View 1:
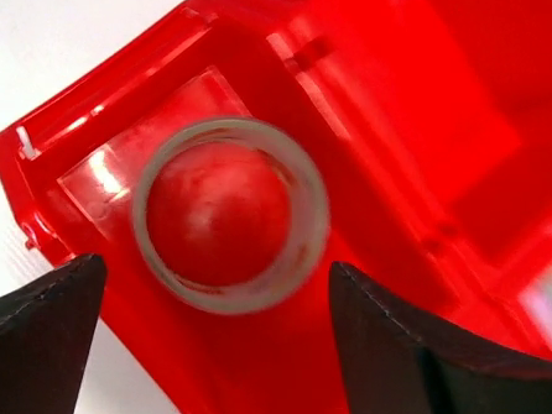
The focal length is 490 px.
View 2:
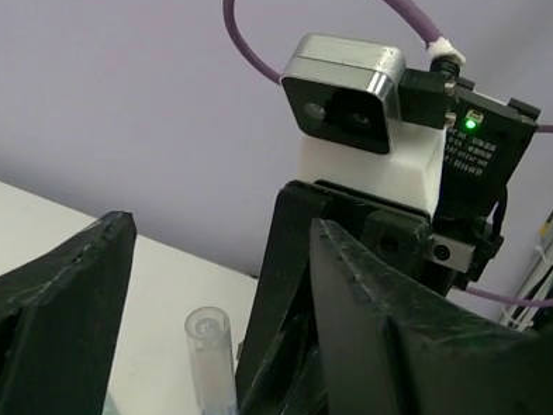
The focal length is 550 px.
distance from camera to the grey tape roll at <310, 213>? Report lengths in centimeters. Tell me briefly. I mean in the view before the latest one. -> The grey tape roll at <310, 213> has a depth from the camera of 22.6 cm.
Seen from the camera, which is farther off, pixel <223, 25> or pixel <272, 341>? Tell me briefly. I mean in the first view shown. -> Of pixel <223, 25> and pixel <272, 341>, the one with the larger depth is pixel <272, 341>.
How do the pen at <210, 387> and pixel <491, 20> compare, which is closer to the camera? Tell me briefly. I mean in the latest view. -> Of the pen at <210, 387> and pixel <491, 20>, nearest the camera position is the pen at <210, 387>.
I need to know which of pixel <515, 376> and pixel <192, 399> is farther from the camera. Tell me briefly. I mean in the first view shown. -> Of pixel <515, 376> and pixel <192, 399>, the one sitting further away is pixel <192, 399>.
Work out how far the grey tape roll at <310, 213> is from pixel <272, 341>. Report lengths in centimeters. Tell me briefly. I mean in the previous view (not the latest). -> The straight-line distance between the grey tape roll at <310, 213> and pixel <272, 341> is 7.6 cm.
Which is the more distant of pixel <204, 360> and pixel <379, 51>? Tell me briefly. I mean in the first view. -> Comparing pixel <204, 360> with pixel <379, 51>, the object at greater depth is pixel <379, 51>.
